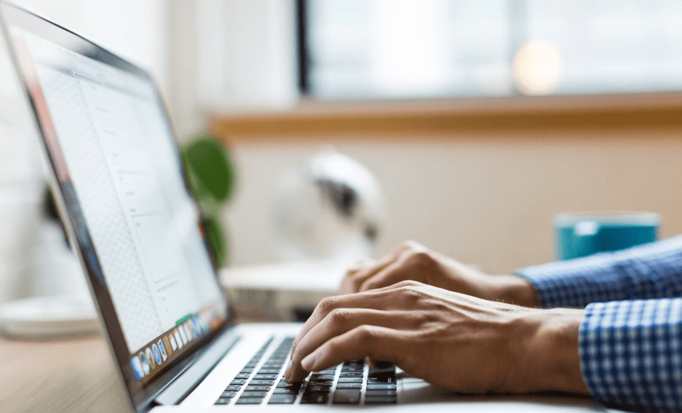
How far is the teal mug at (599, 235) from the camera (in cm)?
79.2
